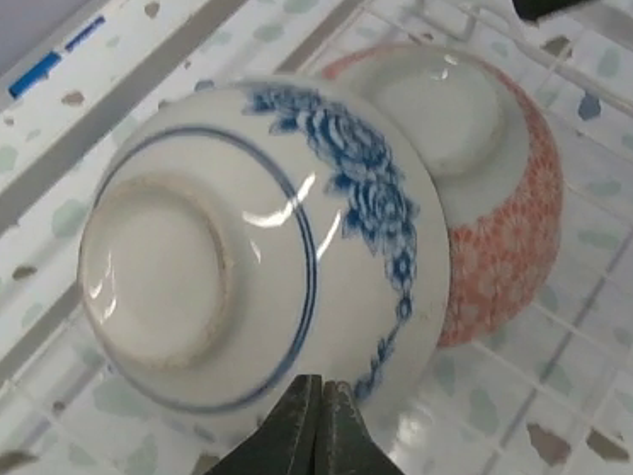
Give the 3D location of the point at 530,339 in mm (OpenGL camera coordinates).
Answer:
(91, -43, -274)

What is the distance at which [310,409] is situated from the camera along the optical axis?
0.120 m

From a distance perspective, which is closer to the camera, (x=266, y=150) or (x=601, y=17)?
(x=266, y=150)

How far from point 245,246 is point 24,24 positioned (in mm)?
269

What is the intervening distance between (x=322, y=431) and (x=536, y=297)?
19.9 cm

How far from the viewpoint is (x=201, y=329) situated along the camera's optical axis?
0.158 m

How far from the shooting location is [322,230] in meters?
0.161

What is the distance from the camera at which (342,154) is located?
0.557ft

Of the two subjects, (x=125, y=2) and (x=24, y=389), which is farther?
(x=125, y=2)

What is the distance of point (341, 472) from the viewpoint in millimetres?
90

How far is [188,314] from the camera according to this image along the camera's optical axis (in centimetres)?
16.1

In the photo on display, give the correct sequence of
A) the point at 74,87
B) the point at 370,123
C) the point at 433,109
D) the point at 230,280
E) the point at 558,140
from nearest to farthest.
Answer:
the point at 230,280 < the point at 370,123 < the point at 433,109 < the point at 558,140 < the point at 74,87

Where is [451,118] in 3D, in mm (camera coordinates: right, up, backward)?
(42, 36, -204)

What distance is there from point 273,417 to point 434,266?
0.260ft

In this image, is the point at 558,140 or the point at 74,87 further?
the point at 74,87

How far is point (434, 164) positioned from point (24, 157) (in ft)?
0.718

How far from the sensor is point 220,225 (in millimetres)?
157

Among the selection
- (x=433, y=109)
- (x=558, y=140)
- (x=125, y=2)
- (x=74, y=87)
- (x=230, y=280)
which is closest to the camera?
(x=230, y=280)

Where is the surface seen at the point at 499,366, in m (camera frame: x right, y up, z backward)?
(0.076, -0.054, -0.270)

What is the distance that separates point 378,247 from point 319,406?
54 mm

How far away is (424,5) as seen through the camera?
1.187 feet

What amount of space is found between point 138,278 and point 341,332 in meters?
0.052

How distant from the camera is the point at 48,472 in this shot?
0.258 meters
